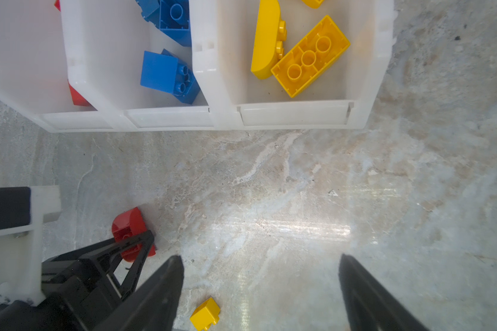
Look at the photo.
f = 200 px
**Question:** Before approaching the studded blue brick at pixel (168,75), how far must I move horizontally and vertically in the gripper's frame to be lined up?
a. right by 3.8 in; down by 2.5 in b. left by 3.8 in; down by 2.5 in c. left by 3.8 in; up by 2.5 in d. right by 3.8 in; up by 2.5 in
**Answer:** c.

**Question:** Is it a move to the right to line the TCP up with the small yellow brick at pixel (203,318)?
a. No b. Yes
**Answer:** a.

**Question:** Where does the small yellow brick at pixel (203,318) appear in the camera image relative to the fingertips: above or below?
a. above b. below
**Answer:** b.

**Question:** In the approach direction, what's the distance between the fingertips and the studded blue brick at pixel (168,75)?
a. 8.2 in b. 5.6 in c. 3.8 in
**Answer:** b.

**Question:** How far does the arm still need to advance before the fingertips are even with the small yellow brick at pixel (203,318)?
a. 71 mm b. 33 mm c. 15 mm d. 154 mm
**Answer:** a.

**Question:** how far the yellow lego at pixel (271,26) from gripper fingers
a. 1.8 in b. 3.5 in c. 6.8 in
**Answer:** c.

